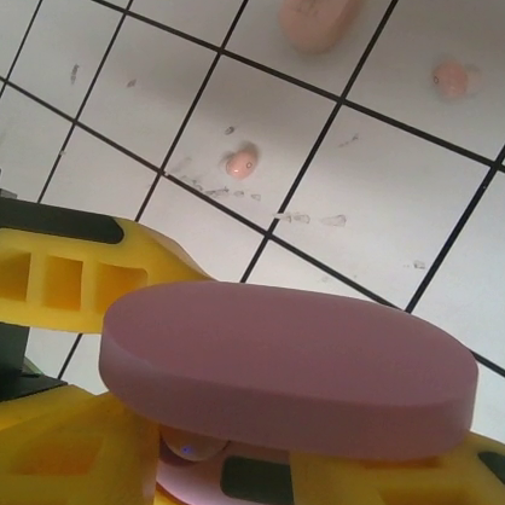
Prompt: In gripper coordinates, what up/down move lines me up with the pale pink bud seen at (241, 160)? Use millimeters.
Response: For the arm to point straight at the pale pink bud seen at (241, 160), its up/down shift in gripper coordinates is 31 millimeters down.

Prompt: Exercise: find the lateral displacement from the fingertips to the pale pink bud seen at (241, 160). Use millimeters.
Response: Roughly 17 millimeters to the right for the pale pink bud seen at (241, 160).

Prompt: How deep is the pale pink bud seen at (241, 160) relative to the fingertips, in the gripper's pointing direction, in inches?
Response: Looks like 9.6 inches.

